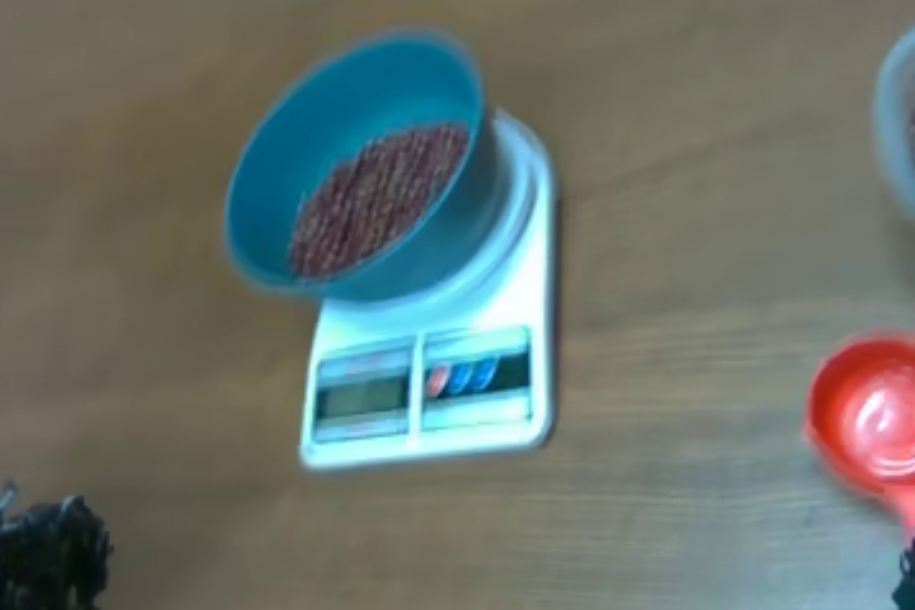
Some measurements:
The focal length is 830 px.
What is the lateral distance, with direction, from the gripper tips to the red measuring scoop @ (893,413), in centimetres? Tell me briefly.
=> For the red measuring scoop @ (893,413): 15.5 centimeters right.
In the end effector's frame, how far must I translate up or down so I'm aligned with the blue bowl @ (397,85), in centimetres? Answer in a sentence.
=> The up/down offset of the blue bowl @ (397,85) from the tool axis, in gripper coordinates, is 4.9 centimeters down.
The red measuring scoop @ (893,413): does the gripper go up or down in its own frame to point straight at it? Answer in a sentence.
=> In the end effector's frame, the vertical direction toward the red measuring scoop @ (893,413) is down.
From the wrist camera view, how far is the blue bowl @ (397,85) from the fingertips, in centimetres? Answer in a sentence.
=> The blue bowl @ (397,85) is 44.3 centimeters away.
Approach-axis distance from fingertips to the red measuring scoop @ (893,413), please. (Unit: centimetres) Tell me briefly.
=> Roughly 20.8 centimeters.
